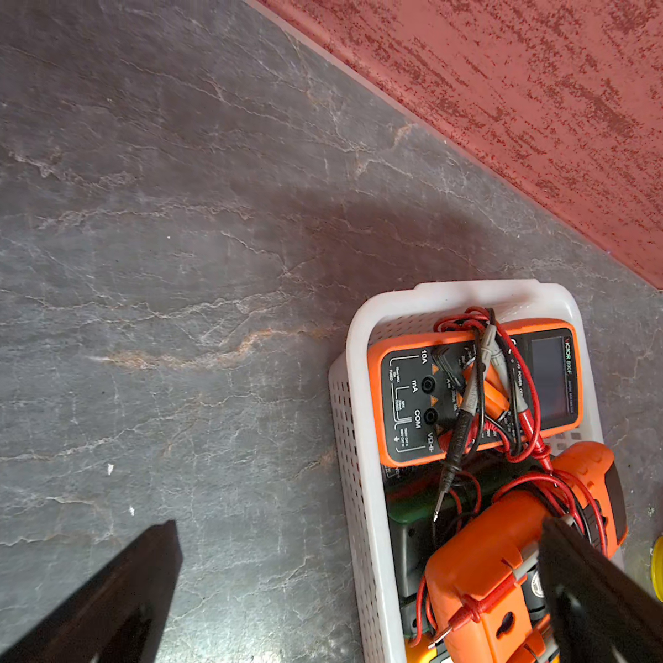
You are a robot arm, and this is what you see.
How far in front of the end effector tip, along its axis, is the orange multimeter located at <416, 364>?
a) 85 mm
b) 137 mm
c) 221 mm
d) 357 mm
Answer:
b)
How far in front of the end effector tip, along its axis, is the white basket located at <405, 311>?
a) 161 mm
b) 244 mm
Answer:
a)
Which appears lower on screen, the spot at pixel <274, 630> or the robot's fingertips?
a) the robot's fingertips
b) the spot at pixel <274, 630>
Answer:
b)
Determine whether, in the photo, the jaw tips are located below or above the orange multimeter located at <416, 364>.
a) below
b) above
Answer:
a)
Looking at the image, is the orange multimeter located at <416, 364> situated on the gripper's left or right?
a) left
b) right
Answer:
b)
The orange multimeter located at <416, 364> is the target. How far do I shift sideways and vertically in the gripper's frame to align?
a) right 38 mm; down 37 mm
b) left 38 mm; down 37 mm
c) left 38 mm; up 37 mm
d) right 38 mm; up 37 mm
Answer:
a)
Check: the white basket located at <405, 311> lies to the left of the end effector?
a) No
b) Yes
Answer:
a)
